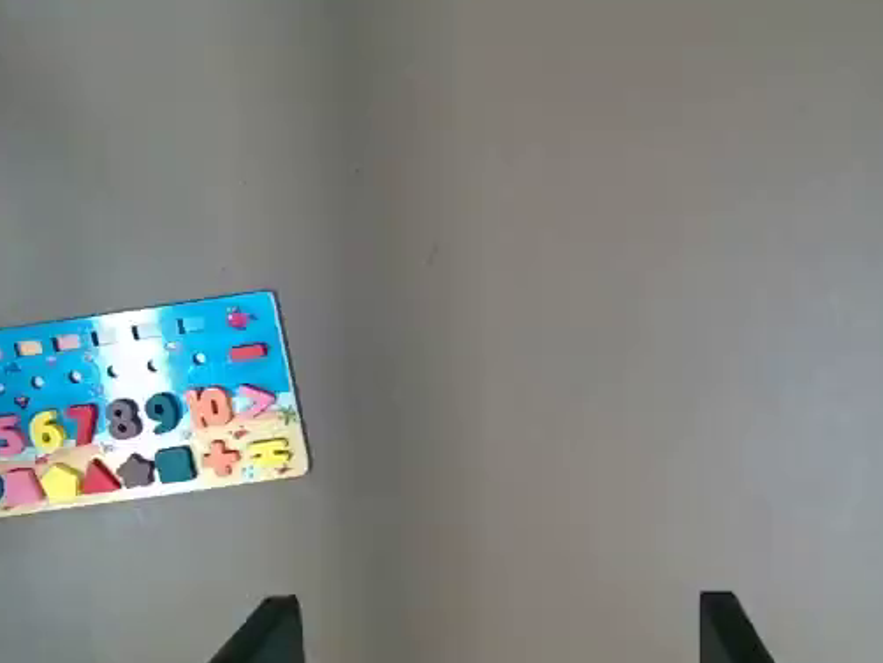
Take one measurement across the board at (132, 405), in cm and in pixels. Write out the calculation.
True span ≈ 17.8 cm
Endpoints: (119, 312), (145, 497)
Span in pixels = √((145 - 119)² + (497 - 312)²) = 187 px
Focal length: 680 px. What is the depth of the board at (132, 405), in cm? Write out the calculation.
Distance = focal length · true span / span in pixels = 680 · 17.8 / 187 = 64.7 cm
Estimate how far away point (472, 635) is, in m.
0.68
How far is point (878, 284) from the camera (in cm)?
62.7
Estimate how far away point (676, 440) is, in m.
0.65
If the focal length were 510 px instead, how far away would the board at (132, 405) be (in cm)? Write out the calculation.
Distance = focal length · true span / span in pixels = 510 · 17.8 / 187 = 48.5 cm
